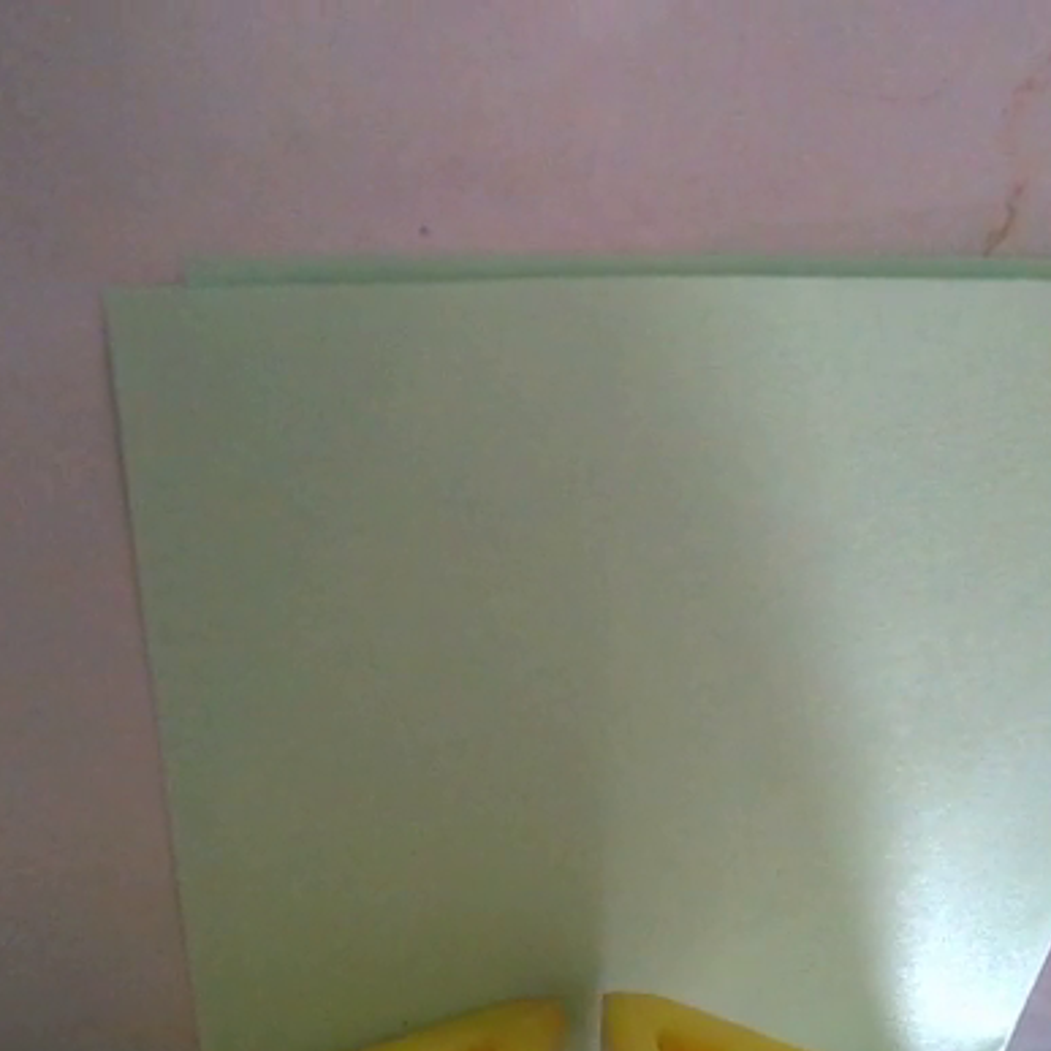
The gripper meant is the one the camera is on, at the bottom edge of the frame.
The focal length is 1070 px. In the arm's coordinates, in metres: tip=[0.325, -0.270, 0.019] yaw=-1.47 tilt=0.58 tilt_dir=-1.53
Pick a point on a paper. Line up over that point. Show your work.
Paper: pixel (702, 639)
Going straight down, the gripper lands at: (560, 1038)
Gap right in the image: about 0.013 m
Gap up in the image: about 0.037 m
Image right, in the arm's axes = (cos(yaw), sin(yaw)) = (cos(-1.47), sin(-1.47)) = (0.101, -0.995)
Image up, in the arm's axes = (-sin(yaw), cos(yaw)) = (0.995, 0.101)
Move = gap right * image right + gap up * image up = 0.013 * (0.101, -0.995) + 0.037 * (0.995, 0.101) = (0.038, -0.009) m
Goal = tip + move = (0.325, -0.270) + (0.038, -0.009) = (0.363, -0.279) m
Distance to move = sqrt(0.038^2 + (-0.009)^2) = 0.039 m
Already lined up (within 0.02 m)? 0.039 >= 0.02, so no
